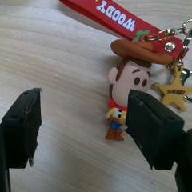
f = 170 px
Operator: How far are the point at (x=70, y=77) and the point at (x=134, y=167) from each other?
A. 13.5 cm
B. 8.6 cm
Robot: B. 8.6 cm
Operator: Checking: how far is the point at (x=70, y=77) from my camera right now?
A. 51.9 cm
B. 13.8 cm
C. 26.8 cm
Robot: B. 13.8 cm
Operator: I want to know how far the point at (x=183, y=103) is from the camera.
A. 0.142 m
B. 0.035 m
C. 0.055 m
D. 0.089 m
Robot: A. 0.142 m
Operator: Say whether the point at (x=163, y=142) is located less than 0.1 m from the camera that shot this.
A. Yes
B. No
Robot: A. Yes
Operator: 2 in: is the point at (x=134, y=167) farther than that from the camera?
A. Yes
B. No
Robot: A. Yes
